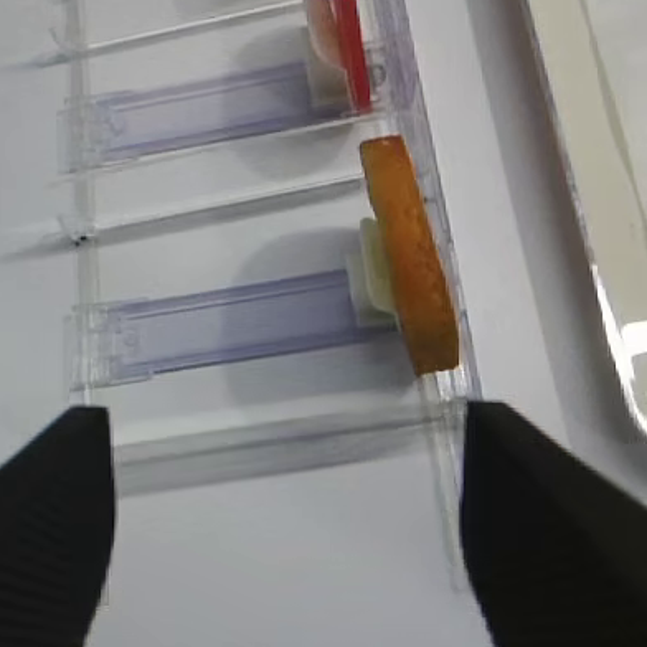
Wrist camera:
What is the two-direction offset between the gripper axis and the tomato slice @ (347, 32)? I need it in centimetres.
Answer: right: 2.9 centimeters / up: 4.0 centimeters
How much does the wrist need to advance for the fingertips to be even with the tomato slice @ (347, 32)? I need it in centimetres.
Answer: 26.0 centimeters
